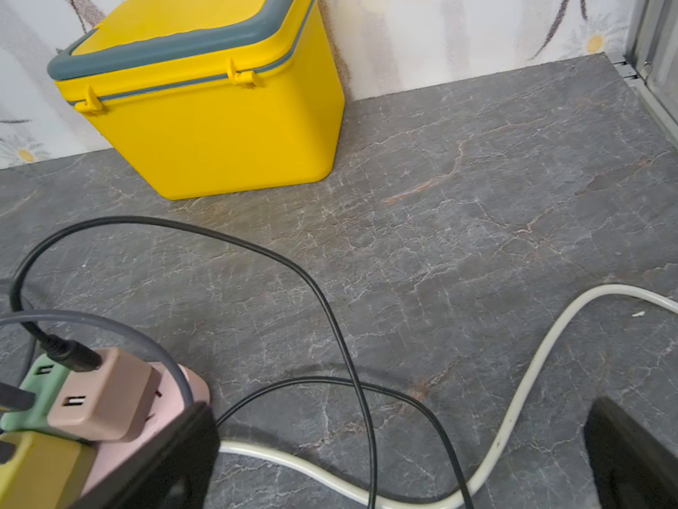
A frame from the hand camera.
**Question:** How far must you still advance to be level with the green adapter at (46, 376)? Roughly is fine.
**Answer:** 9cm

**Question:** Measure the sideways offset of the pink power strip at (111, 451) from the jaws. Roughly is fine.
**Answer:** 18cm to the left

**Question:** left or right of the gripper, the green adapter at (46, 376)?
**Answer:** left

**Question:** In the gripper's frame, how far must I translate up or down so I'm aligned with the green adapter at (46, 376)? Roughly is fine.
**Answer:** 9cm down

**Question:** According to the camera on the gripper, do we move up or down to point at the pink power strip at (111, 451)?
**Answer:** down

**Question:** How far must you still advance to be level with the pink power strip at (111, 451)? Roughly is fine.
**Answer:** 8cm

